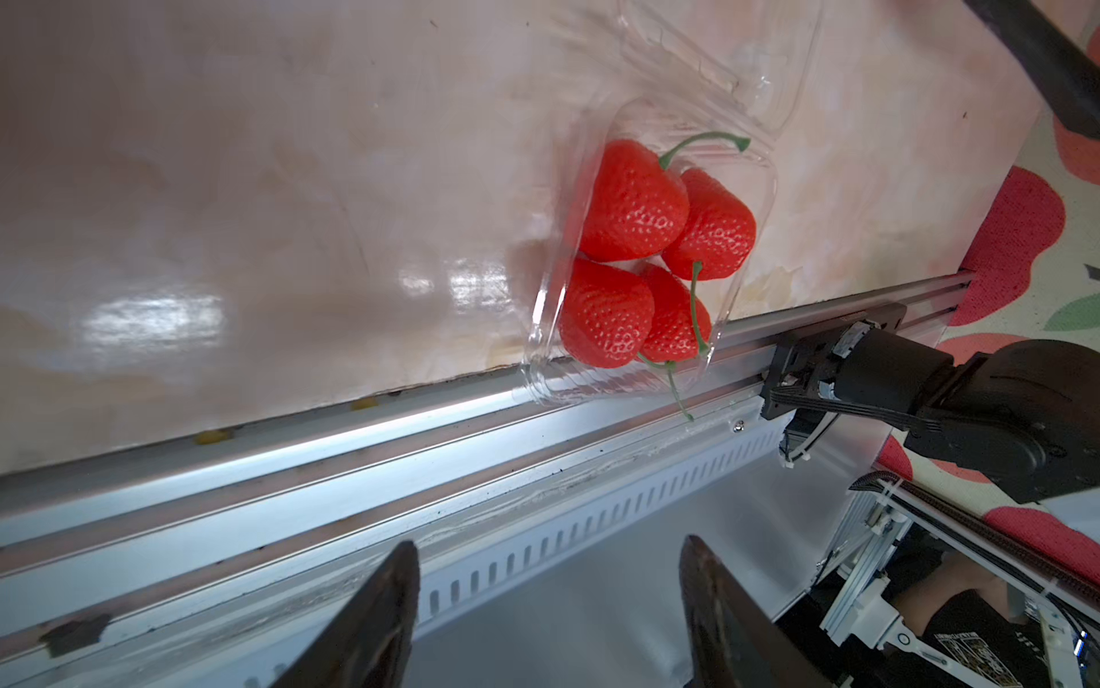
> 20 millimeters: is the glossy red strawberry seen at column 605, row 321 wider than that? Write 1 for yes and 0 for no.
1
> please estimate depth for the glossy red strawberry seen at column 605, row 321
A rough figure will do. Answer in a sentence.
It's 134 millimeters away.
